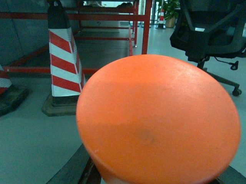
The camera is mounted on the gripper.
the surface at (42,111) z-depth: 40.4 in
the orange capacitor at (157,118) depth value: 2.6 in
the surface at (161,127) vs the surface at (211,48) farther: The surface at (211,48)
sensor-to-surface at (73,84) distance: 39.1 in
the surface at (114,129) observed depth: 2.6 in
